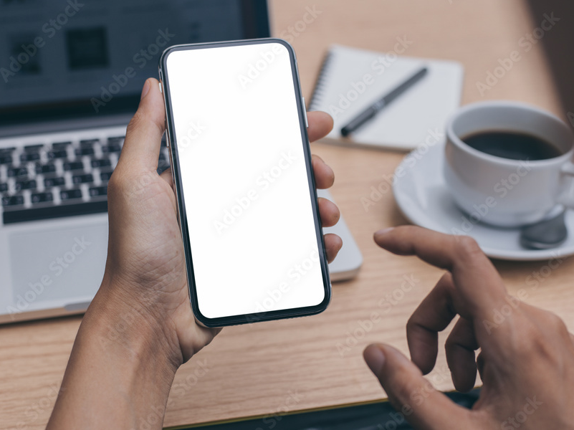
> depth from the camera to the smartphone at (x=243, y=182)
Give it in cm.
Approximately 44.8 cm.
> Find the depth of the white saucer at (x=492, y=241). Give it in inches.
The white saucer at (x=492, y=241) sits about 20.2 in away.
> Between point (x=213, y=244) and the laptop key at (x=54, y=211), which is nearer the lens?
That would be point (x=213, y=244).
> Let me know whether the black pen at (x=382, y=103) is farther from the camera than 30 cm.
yes
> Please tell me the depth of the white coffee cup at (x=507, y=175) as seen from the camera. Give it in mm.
Close to 484 mm.
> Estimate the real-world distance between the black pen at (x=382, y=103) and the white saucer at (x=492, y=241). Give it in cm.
15.7 cm
